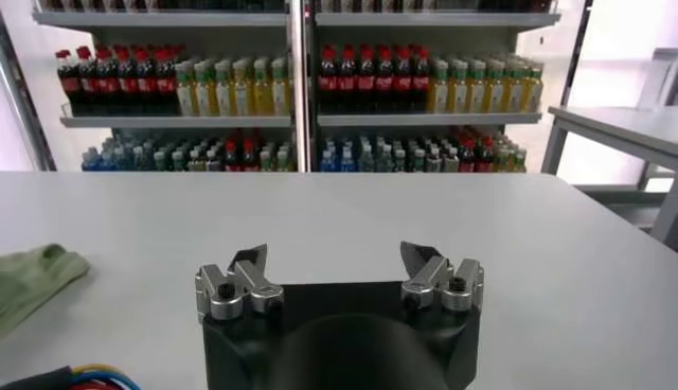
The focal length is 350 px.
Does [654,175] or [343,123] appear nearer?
[343,123]

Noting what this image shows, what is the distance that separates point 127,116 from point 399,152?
1.060 meters

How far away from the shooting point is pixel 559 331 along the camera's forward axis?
289 millimetres

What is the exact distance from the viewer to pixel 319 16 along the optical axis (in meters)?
1.210

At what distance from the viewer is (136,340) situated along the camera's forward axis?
0.906 ft

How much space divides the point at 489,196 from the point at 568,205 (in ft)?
0.354

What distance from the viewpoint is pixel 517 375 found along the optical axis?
0.826 ft

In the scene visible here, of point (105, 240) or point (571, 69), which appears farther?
point (571, 69)

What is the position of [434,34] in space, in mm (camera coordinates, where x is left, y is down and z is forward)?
(-407, -729, 1549)

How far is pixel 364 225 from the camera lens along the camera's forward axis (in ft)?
1.461

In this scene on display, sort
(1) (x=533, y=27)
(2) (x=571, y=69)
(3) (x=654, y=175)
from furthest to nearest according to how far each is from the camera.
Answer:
(3) (x=654, y=175) > (1) (x=533, y=27) > (2) (x=571, y=69)

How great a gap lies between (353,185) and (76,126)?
1.336 meters

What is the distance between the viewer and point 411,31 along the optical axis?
1.532 meters

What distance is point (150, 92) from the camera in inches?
52.25

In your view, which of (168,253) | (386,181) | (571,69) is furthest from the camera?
(571,69)

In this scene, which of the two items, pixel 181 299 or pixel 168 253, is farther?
pixel 168 253

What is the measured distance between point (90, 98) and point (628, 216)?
2.792 meters

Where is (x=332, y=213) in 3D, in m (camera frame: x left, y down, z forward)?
(0.015, 0.019, 0.474)

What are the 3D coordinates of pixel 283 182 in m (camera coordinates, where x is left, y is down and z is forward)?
(0.096, -0.026, 0.568)

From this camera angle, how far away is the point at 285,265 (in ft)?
1.209

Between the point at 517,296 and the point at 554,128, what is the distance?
1111 mm

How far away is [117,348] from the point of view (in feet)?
0.883

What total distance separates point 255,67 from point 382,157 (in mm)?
592
